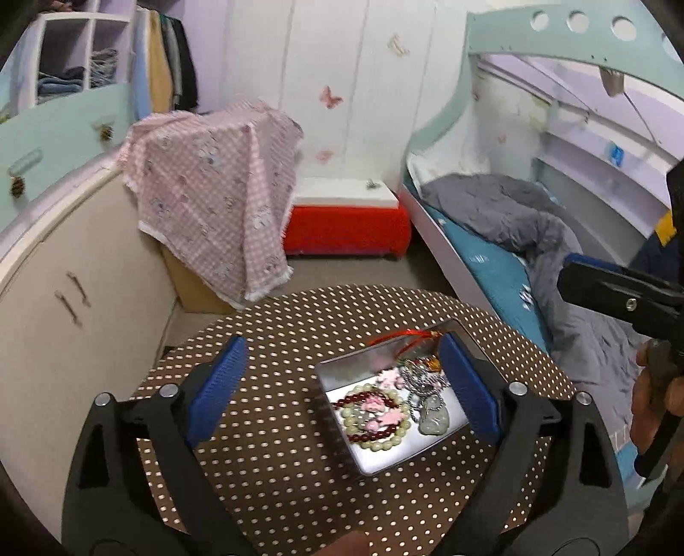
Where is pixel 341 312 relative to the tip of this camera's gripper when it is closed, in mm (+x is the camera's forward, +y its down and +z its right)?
(186, 23, -1)

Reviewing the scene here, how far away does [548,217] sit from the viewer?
0.813 m

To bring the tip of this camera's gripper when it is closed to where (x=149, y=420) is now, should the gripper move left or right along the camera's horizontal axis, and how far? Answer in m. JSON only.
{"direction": "left", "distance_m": 0.059}

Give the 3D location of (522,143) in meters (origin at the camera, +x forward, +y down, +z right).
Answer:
(1.475, -0.904, 1.336)

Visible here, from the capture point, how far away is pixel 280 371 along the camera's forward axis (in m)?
0.245

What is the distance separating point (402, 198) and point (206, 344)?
1.516 m

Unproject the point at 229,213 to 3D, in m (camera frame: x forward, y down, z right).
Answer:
(0.805, -0.168, -0.373)

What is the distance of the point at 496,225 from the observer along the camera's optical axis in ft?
3.414

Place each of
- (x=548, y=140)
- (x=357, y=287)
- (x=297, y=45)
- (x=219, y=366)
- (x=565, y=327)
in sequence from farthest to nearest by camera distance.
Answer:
(x=548, y=140), (x=297, y=45), (x=565, y=327), (x=357, y=287), (x=219, y=366)

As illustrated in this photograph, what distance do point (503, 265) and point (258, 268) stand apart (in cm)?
93.9

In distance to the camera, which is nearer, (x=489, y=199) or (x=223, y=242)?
(x=223, y=242)

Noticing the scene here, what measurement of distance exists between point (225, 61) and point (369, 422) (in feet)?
5.229

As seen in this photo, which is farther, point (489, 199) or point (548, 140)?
point (548, 140)

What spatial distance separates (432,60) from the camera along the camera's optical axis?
113.2 centimetres

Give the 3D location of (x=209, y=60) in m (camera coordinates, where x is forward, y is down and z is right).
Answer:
(0.913, -1.046, -0.682)

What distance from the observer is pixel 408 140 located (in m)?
1.454

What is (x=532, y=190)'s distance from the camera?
126.0cm

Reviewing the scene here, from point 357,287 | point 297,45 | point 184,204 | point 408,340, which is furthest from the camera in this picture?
point 297,45

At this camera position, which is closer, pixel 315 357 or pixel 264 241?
pixel 315 357

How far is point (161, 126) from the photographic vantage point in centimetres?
68.5

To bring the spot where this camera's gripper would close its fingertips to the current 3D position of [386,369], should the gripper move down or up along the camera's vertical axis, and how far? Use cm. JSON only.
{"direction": "down", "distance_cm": 6.8}

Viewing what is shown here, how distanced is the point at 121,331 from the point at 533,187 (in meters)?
2.157

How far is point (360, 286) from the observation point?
0.356 meters

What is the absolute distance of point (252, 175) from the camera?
28.86 inches

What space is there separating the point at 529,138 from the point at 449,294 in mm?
1382

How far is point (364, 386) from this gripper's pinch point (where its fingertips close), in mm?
132

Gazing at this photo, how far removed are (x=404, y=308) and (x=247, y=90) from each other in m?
1.416
